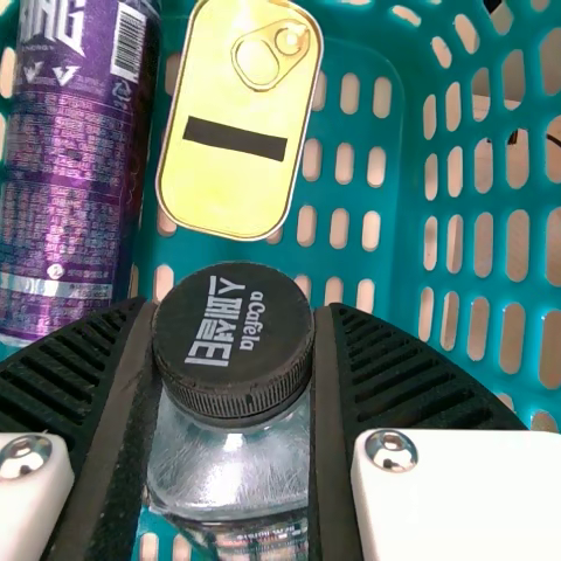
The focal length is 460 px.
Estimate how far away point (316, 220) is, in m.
0.237
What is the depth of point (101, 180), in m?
0.172
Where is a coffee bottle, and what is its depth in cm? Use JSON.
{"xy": [228, 461], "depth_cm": 10.7}
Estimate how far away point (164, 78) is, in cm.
21.1
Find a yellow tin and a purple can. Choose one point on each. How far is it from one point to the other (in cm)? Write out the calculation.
Yellow tin: at (240, 116), depth ≈ 17.8 cm
Purple can: at (74, 177), depth ≈ 16.7 cm
Offset across the image ≈ 6.6 cm
Depth offset = 17.8 − 16.7 = 1.1 cm
Total distance = √(offset across the image² + depth offset²) = √(6.6² + 1.1²) = 6.7 cm
